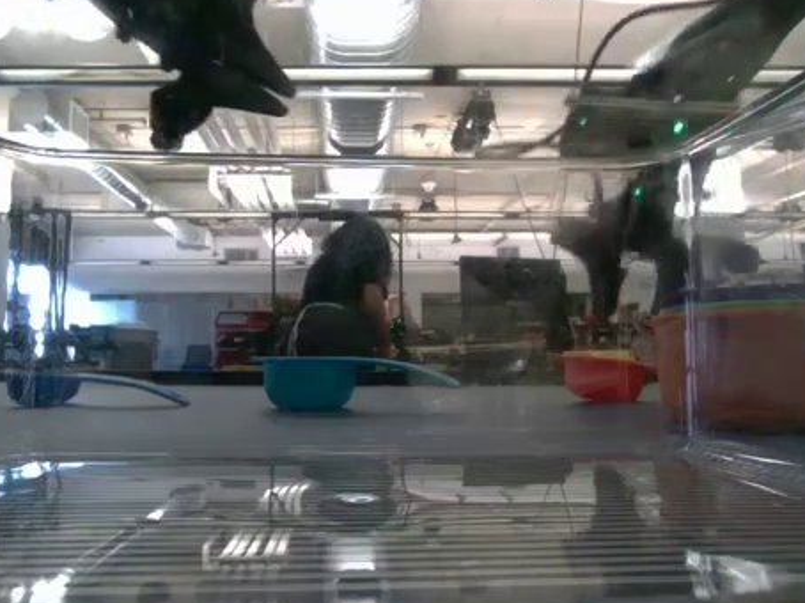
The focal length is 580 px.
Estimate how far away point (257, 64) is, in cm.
45.4
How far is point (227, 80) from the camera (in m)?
0.482
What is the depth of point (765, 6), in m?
0.472
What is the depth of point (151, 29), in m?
0.450
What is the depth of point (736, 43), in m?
0.474
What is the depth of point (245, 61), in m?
0.445
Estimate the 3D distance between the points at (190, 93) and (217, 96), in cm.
2.9
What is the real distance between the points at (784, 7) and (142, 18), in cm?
51.1
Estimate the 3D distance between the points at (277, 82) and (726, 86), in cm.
38.8
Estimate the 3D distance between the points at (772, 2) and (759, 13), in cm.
1.4
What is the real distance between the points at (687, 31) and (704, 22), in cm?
1.4
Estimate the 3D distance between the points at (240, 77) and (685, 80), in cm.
38.3
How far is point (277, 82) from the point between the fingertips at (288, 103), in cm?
2.2
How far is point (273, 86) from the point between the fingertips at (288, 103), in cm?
2.2
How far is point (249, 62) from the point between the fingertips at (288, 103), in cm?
4.6
